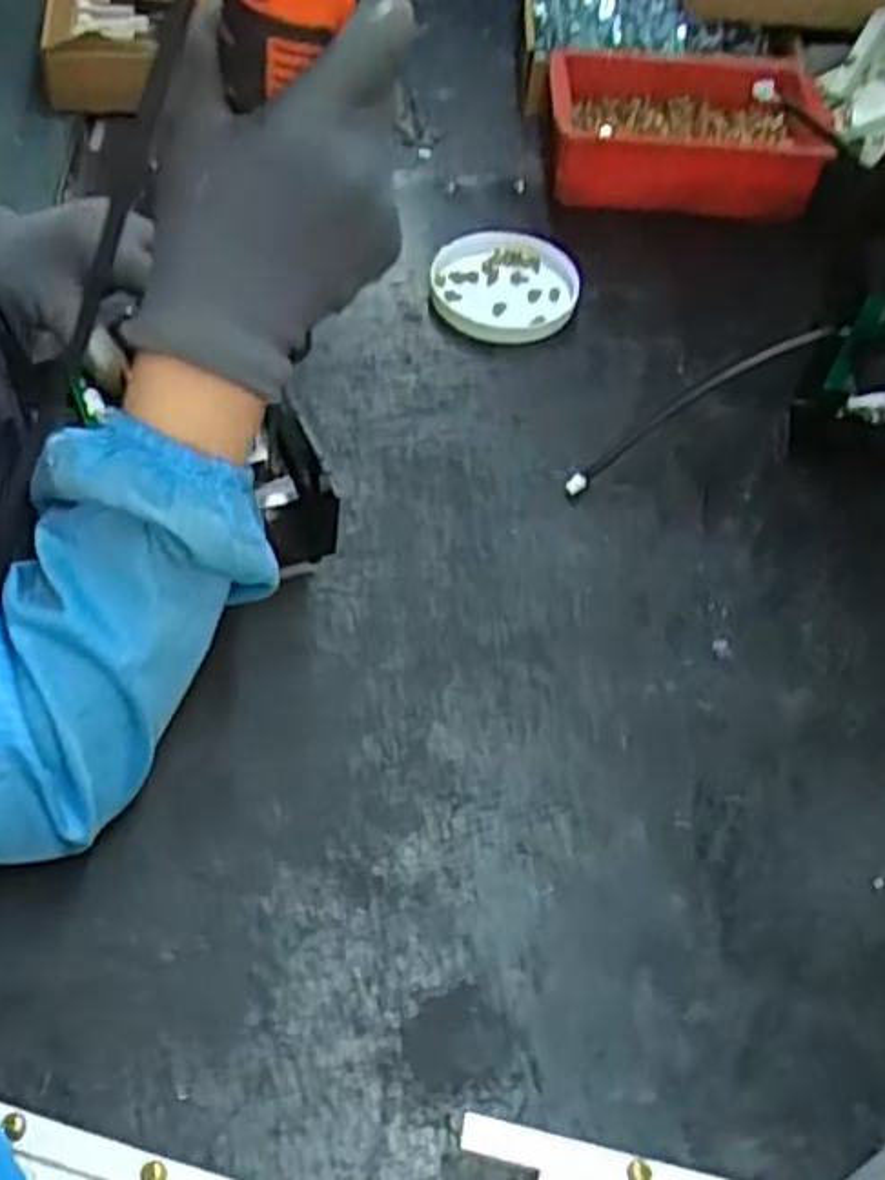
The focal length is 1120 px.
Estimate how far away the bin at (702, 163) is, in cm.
87.5
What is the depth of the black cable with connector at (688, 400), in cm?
66.0
